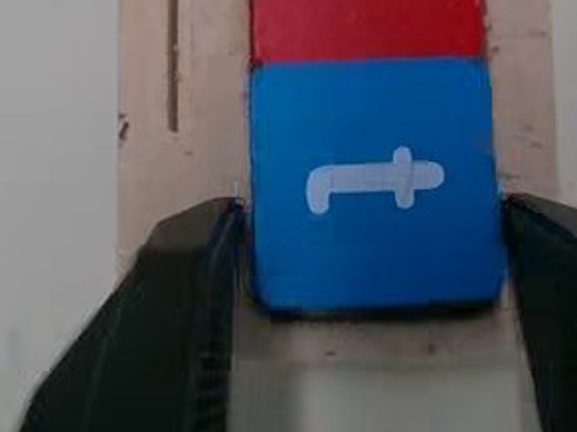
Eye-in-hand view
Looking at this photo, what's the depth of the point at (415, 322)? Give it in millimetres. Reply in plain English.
In this image, the depth of the point at (415, 322) is roughly 104mm.
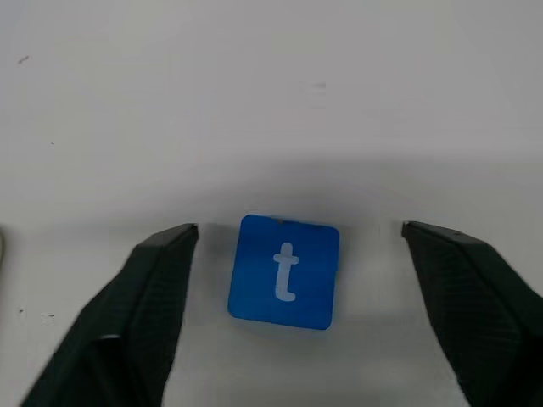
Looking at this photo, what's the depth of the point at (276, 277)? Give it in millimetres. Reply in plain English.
In this image, the depth of the point at (276, 277) is roughly 107mm.
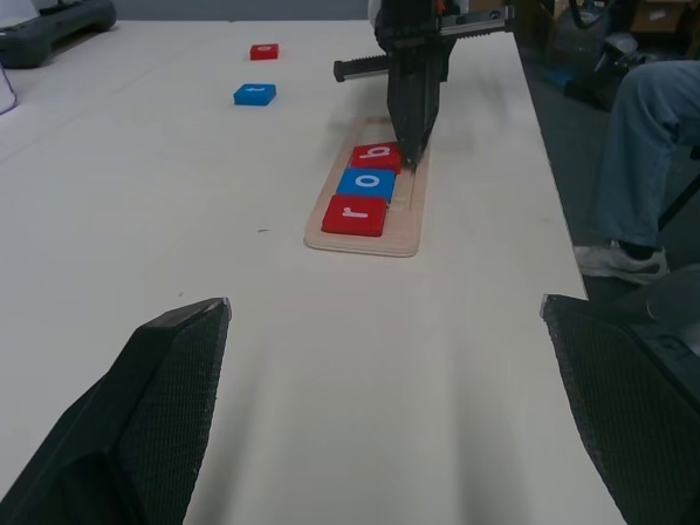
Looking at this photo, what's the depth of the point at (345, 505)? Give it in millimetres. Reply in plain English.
In this image, the depth of the point at (345, 505) is roughly 145mm.
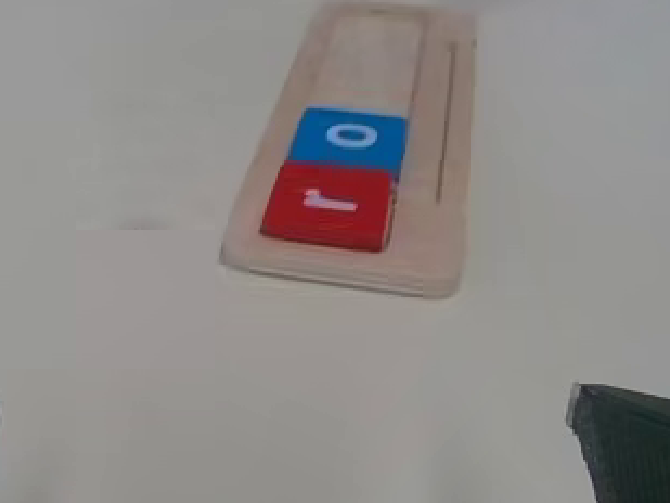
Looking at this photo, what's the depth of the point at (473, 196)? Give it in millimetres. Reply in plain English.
In this image, the depth of the point at (473, 196) is roughly 268mm.
